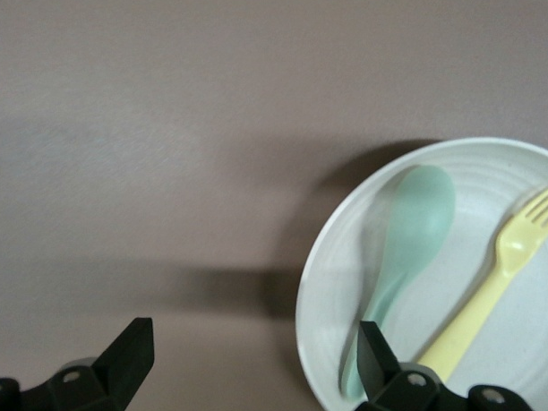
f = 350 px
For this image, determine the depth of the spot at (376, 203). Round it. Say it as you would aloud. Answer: Twenty-one centimetres
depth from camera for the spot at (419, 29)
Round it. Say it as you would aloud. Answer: Twenty centimetres
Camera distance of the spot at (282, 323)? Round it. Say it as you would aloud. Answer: Twenty-two centimetres
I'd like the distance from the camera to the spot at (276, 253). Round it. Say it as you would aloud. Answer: Twenty-one centimetres
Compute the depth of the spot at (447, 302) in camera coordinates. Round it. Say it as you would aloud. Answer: Twenty-two centimetres
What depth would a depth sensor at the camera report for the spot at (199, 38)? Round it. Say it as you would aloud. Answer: Twenty centimetres
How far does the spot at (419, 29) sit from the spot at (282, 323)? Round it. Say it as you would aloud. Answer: Twenty centimetres
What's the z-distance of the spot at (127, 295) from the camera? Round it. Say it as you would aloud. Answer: Twenty-one centimetres
